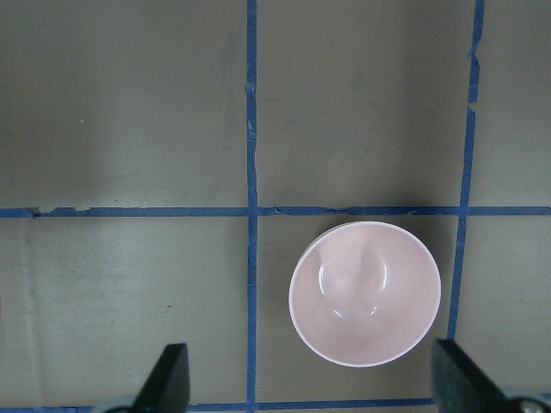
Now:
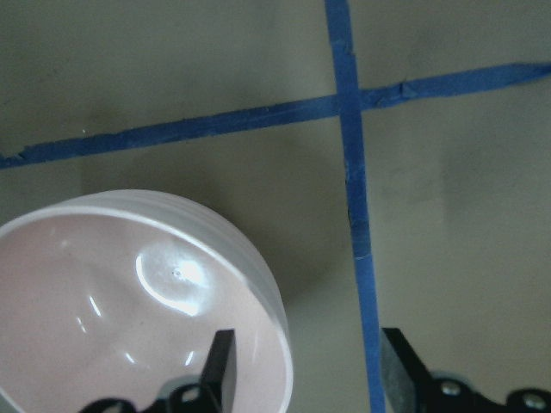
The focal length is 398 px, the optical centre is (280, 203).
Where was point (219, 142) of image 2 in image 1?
[193, 219]
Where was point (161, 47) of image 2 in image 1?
[176, 176]
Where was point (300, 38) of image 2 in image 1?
[236, 182]
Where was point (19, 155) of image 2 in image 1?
[87, 211]
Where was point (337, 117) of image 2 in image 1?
[247, 216]
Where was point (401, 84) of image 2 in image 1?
[274, 207]
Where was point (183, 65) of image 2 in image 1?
[184, 184]
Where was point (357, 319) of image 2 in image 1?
[245, 318]
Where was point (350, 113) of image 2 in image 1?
[253, 215]
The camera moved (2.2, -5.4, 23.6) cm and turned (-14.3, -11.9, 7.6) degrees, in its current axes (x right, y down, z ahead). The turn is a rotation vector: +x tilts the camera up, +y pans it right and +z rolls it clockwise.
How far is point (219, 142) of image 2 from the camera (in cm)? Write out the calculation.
In image 1: (193, 219)
Lens distortion: small
Without the rotation = (193, 219) rotated by (14.3, 11.9, -7.6) degrees = (273, 125)
Disparity in x = 273 − 219 = 54 px
Pixels from centre = 273 − 280 = -7 px
Depth = (focal length × move right − pixels from centre × move ahead) / disparity = (398 × 2.2 − (-7) × 23.6) / 54 = (875.6 − (-165.2)) / 54 = 1040.8 / 54 = 19.3 cm
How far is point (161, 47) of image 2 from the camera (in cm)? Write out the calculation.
In image 1: (176, 176)
Lens distortion: small
Without the rotation = (176, 176) rotated by (14.3, 11.9, -7.6) degrees = (249, 84)
Disparity in x = 249 − 161 = 88 px
Pixels from centre = 249 − 280 = -31 px
Depth = (focal length × move right − pixels from centre × move ahead) / disparity = (398 × 2.2 − (-31) × 23.6) / 88 = (875.6 − (-731.6)) / 88 = 1607.2 / 88 = 18.3 cm
